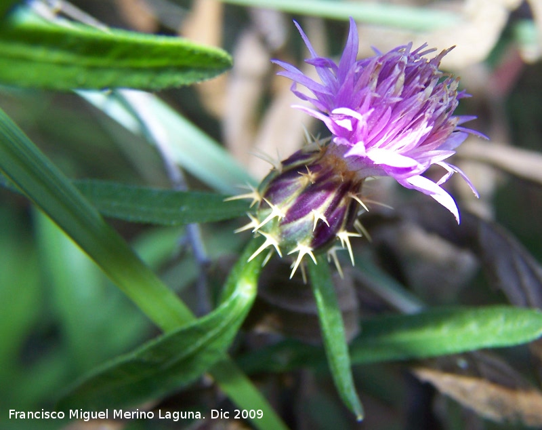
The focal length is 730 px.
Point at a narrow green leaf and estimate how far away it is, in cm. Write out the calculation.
Location: (171, 352)
Endpoints: (61, 409), (260, 268)
Size in pixels = √((260 − 61)² + (409 − 268)²) = 244 px
Real size ≈ 2.8 cm
Distance = focal length × real size ÷ size in pixels = 730 × 2.8 ÷ 244 = 8.4 cm
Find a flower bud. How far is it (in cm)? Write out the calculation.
Location: (306, 205)
Endpoints: (269, 256), (340, 157)
Size in pixels = √((340 − 269)² + (256 − 157)²) = 122 px
Real size ≈ 1.3 cm
Distance = focal length × real size ÷ size in pixels = 730 × 1.3 ÷ 122 = 7.8 cm
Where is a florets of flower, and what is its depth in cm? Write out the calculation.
Location: (388, 112)
Endpoints: (297, 26), (475, 191)
Size in pixels = √((475 − 297)² + (191 − 26)²) = 243 px
Real size ≈ 2.6 cm
Distance = focal length × real size ÷ size in pixels = 730 × 2.6 ÷ 243 = 7.8 cm
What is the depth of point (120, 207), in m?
0.086
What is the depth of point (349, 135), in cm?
7.6
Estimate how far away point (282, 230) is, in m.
0.080
